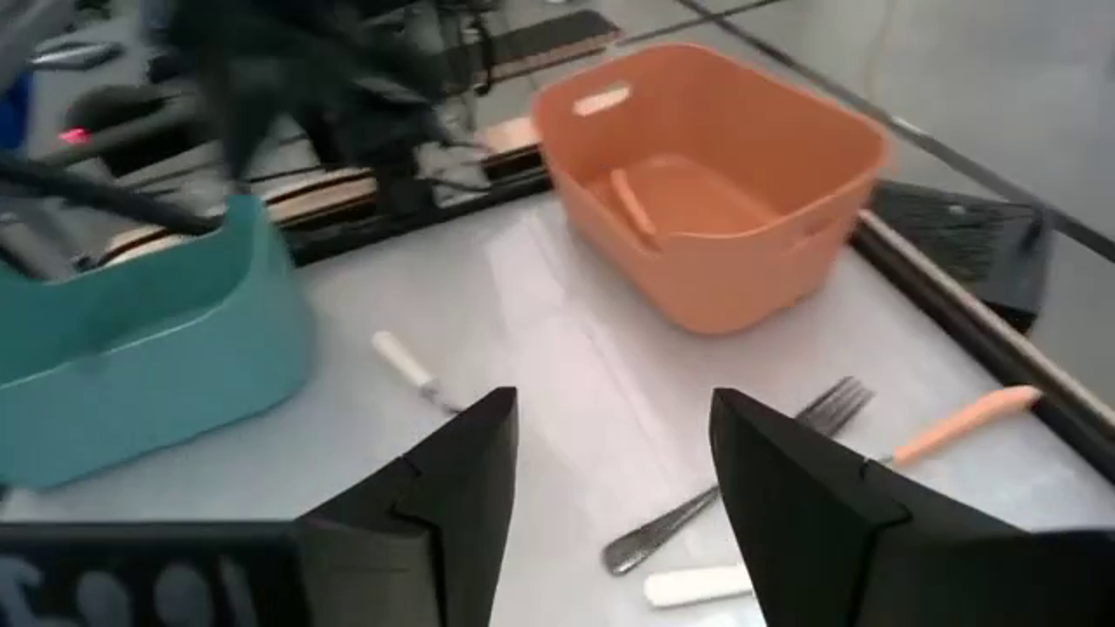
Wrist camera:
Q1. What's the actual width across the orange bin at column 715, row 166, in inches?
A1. About 11.4 inches.

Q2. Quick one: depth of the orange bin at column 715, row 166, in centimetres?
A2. About 58.1 centimetres.

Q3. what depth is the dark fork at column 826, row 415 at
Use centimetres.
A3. About 37.5 centimetres.

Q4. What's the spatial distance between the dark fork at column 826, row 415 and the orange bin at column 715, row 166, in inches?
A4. About 11.9 inches.

